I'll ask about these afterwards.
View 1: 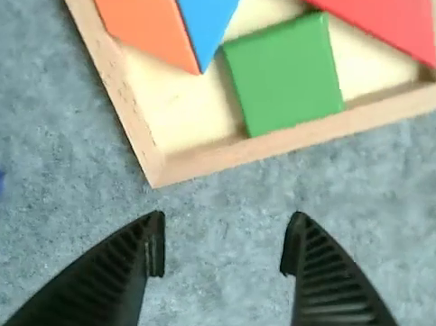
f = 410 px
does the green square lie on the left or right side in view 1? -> Right.
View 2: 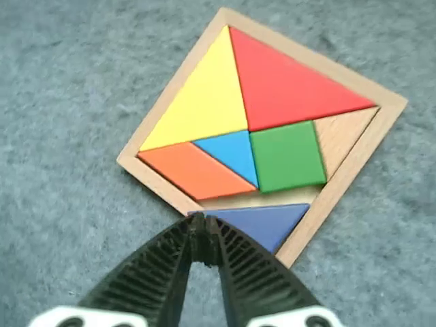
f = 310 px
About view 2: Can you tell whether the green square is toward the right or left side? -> Right.
